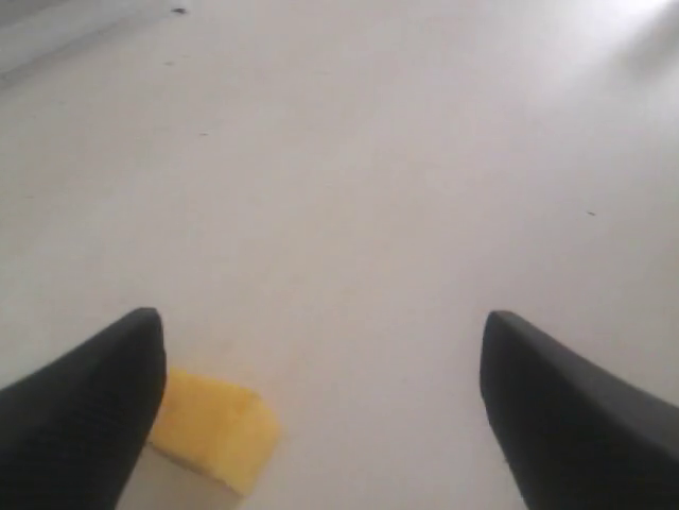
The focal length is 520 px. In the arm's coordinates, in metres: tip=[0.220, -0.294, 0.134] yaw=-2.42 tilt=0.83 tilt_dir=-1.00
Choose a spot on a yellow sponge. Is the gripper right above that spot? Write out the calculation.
Yellow sponge: at (215, 425)
Where the gripper would land: (291, 434)
Offset right in the image ≈ -0.034 m
Offset up in the image ≈ 0.001 m
Image right, in the arm's axes = (cos(yaw), sin(yaw)) = (cos(-2.42), sin(-2.42)) = (-0.751, -0.661)
Image up, in the arm's axes = (-sin(yaw), cos(yaw)) = (0.661, -0.751)
Move = offset right × image right + offset up × image up = -0.034 × (-0.751, -0.661) + 0.001 × (0.661, -0.751) = (0.026, 0.022) m
New position = tip + move = (0.220, -0.294) + (0.026, 0.022) = (0.246, -0.272) m
Distance to move = √(0.026² + 0.022²) = 0.034 m
Lined up (within 0.02 m)? 0.034 ≥ 0.02, so no
